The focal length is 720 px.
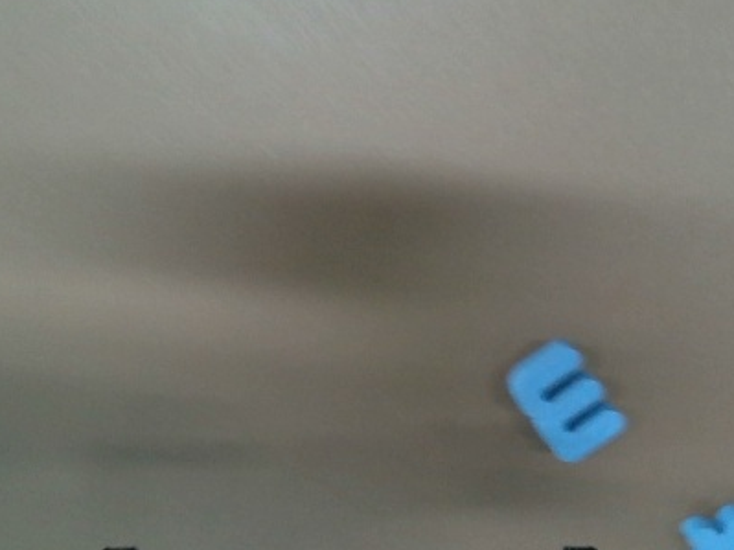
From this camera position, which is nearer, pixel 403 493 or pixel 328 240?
pixel 328 240

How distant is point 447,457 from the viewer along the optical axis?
0.754ft

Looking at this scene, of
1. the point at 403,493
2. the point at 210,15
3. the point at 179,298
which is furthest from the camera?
the point at 403,493

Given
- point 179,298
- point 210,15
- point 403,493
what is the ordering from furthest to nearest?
point 403,493
point 179,298
point 210,15

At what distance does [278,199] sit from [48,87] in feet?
0.22

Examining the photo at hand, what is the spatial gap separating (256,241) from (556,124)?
0.09m

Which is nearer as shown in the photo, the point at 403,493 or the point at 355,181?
the point at 355,181

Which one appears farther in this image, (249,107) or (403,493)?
(403,493)

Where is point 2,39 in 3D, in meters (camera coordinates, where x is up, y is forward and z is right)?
(0.060, 0.187, -0.093)

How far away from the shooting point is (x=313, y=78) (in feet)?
0.64

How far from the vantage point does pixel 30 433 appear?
8.59 inches

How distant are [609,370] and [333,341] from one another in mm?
89

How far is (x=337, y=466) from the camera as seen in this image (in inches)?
8.98

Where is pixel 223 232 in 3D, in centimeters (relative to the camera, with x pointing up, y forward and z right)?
(1.2, 20.5, -4.1)

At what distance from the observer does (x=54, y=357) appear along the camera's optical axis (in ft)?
0.70

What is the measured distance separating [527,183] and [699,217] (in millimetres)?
56

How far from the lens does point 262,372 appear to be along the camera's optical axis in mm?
218

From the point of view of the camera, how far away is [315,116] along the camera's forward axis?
7.77 inches

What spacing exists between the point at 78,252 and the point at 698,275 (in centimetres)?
18.5

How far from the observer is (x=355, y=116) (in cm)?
19.8

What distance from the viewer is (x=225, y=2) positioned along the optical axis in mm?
188

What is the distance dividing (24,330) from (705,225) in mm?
205

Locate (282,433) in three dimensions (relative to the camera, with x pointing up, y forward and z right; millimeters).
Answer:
(-50, 224, -26)
